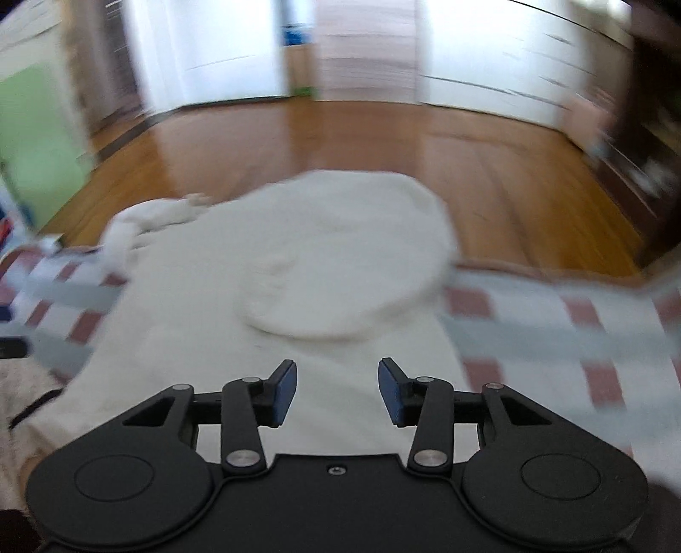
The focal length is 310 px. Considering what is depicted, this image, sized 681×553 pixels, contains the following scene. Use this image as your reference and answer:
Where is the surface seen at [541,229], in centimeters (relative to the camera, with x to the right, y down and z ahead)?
(39.9, -12.2, 50.7)

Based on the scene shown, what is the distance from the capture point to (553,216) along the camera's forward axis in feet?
1.763

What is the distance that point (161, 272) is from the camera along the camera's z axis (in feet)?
1.426

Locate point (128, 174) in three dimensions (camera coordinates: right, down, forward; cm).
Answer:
(-69.1, -40.3, 86.2)

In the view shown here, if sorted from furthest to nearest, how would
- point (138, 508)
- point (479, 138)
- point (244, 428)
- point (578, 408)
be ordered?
point (479, 138) → point (578, 408) → point (244, 428) → point (138, 508)

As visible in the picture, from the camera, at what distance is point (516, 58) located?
84.5 cm

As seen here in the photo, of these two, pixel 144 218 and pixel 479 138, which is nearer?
pixel 144 218

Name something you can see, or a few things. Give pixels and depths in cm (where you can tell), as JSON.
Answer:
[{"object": "jacket", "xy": [297, 277], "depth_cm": 40.1}, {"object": "green panel", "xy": [38, 141]}]

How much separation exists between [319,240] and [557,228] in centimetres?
47.3

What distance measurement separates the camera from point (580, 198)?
0.591 m

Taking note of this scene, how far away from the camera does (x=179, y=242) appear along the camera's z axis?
0.472 meters

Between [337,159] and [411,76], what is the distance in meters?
0.681

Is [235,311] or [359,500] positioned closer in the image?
[359,500]

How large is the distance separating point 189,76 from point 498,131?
58.28 inches

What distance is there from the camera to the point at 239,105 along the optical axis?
4.185 feet

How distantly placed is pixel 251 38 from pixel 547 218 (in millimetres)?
1366

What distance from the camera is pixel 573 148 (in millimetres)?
852

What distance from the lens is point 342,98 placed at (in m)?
1.144
